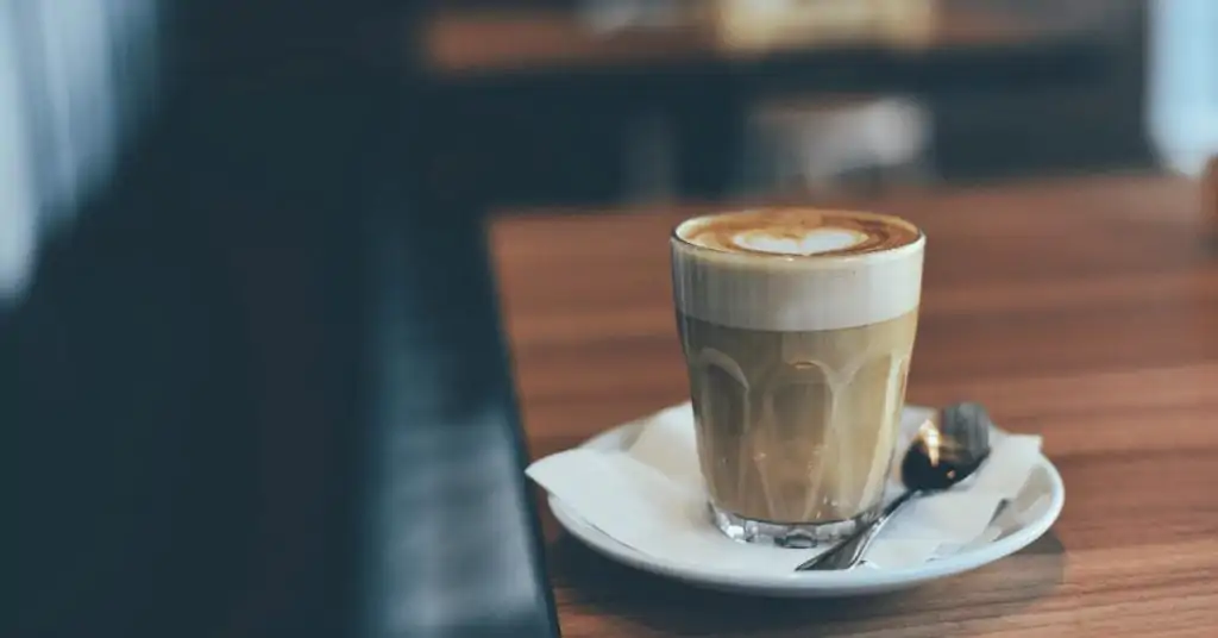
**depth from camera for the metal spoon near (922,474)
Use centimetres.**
62.4 centimetres

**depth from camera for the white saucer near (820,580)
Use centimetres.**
53.7 centimetres

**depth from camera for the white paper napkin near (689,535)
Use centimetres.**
59.0 centimetres

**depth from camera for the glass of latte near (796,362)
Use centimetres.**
59.0 centimetres

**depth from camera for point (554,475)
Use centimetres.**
61.3 centimetres

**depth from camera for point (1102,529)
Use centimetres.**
59.7 centimetres

